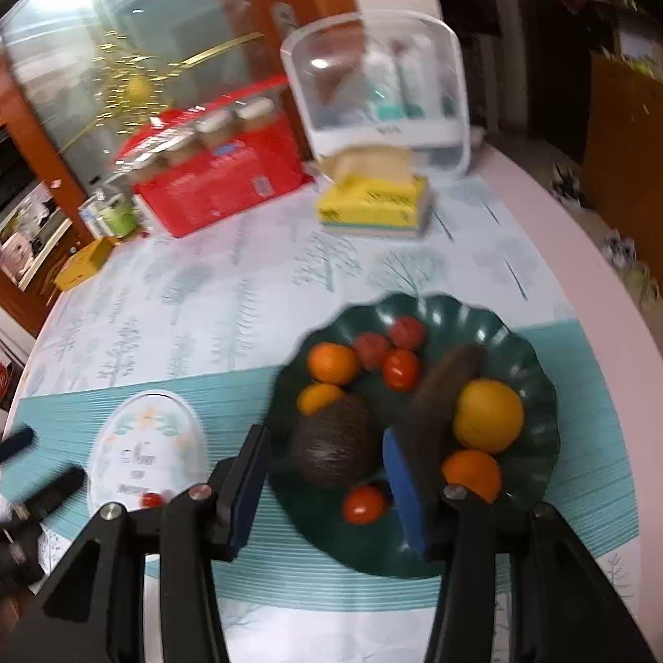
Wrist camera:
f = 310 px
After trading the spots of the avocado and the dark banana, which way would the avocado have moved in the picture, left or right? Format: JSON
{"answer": "right"}
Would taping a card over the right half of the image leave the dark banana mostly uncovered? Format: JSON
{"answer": "no"}
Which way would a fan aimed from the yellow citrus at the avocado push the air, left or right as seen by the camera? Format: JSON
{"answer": "left"}
